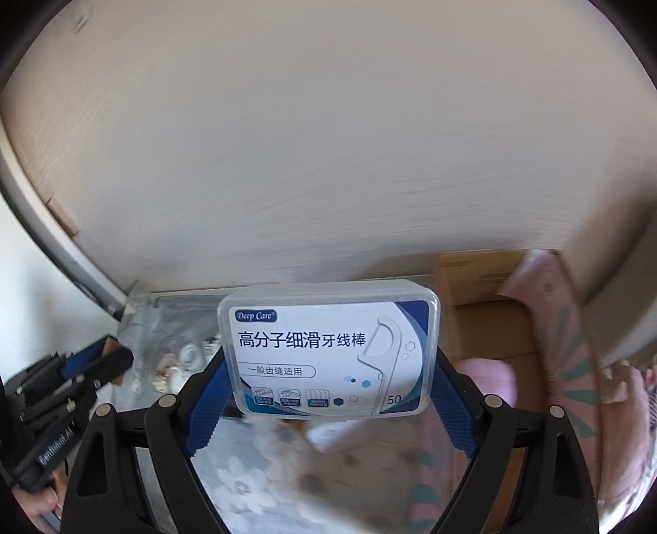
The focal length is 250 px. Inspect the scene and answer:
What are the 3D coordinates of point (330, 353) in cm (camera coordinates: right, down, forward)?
(0.1, 2.7, 8.5)

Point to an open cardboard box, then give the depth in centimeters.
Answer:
(489, 325), 28.6 centimeters

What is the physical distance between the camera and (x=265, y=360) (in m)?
0.087

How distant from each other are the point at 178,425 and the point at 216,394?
22mm

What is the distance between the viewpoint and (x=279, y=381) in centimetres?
8.8

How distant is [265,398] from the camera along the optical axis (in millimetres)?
91

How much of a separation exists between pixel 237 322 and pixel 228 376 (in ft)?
0.080

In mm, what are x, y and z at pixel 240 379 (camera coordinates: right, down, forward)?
(-35, 41, 89)

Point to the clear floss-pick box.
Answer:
(329,349)

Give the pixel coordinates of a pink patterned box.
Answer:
[575,370]

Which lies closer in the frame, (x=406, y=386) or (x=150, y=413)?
(x=150, y=413)

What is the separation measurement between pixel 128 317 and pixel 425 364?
54.2cm

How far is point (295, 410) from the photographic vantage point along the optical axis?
9.2 cm

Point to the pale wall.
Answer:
(329,144)

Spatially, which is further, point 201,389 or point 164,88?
point 164,88

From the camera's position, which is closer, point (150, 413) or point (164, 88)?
point (150, 413)

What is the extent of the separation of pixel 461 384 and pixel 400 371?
2.3 cm

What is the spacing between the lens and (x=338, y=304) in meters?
0.083

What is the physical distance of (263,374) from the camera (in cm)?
8.8

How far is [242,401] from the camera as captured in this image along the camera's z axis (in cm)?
9.3

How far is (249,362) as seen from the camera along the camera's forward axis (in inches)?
3.44
